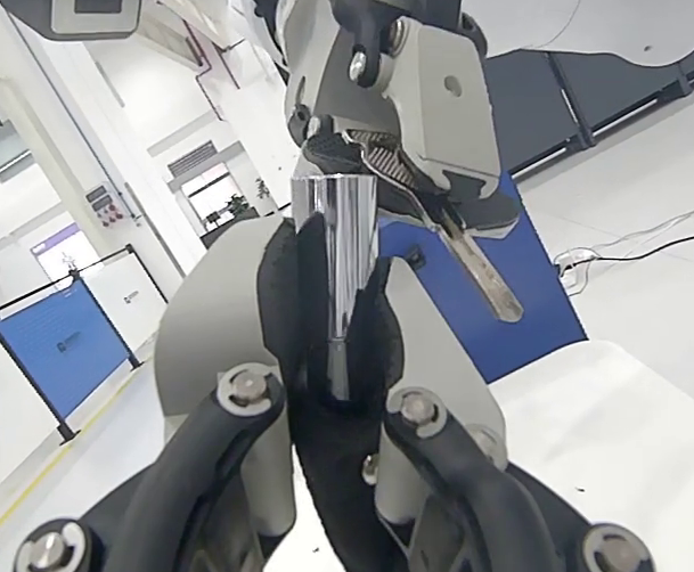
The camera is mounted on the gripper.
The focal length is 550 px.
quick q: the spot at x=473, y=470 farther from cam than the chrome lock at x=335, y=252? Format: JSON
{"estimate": false}
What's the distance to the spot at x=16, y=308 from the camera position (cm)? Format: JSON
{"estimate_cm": 455.5}
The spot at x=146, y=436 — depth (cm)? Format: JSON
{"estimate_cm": 323.5}
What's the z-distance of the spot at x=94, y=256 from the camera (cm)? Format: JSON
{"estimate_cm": 688.1}
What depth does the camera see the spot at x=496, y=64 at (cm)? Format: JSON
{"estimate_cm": 392.2}
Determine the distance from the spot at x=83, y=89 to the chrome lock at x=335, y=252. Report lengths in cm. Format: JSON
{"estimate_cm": 677.1}
